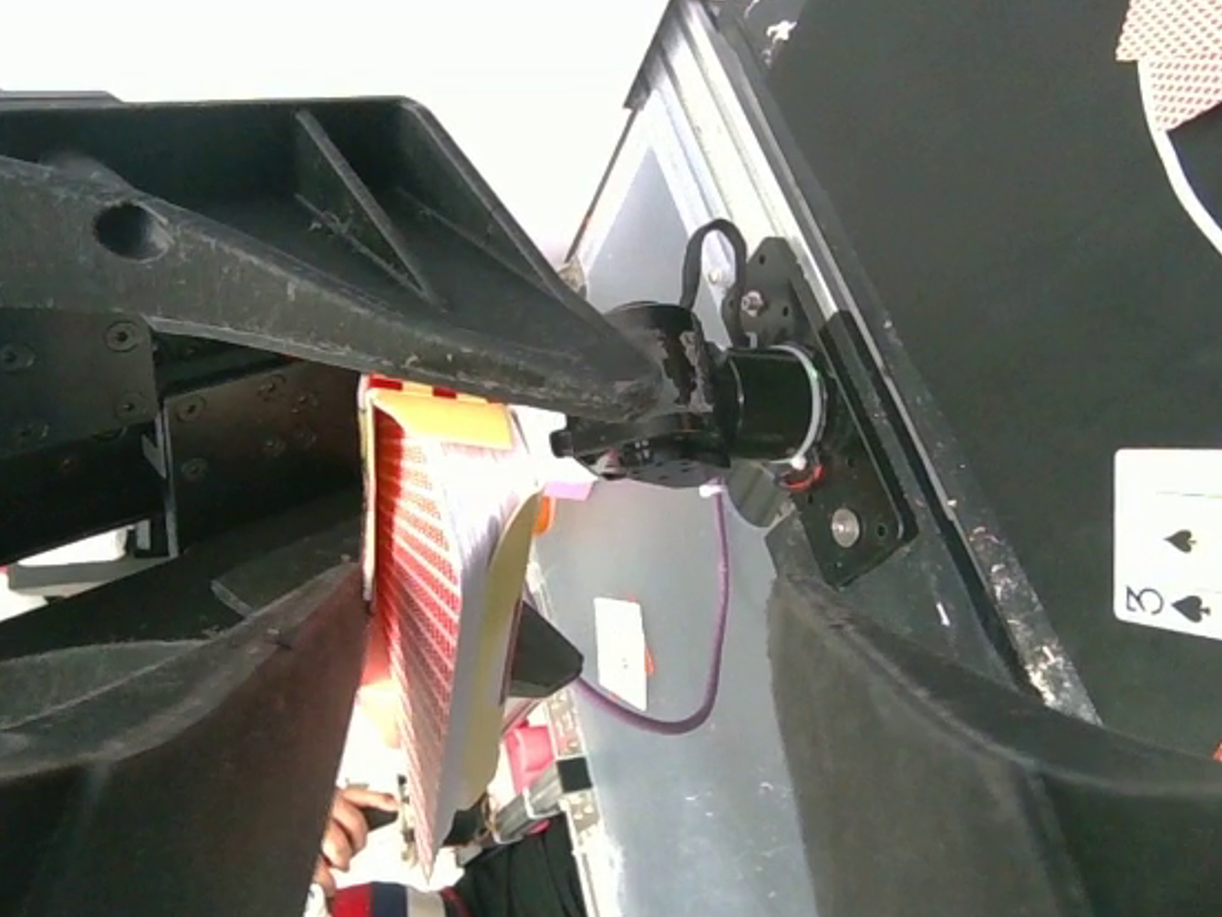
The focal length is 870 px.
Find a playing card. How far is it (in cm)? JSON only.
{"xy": [1196, 512], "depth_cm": 29.4}
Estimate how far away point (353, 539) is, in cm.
19.7
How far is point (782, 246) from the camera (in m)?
0.50
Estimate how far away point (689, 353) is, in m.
0.41
